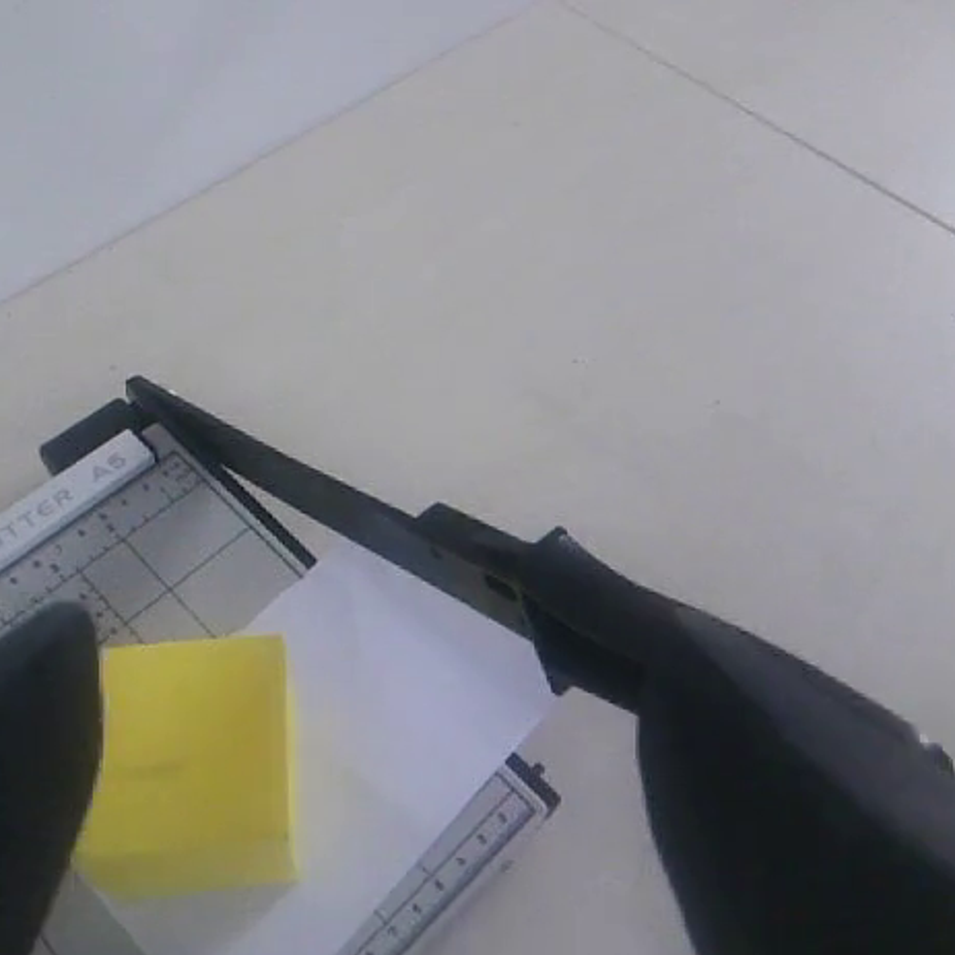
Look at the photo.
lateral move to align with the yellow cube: 4.9cm left
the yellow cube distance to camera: 27.5cm
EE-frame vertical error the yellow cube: 12.1cm down
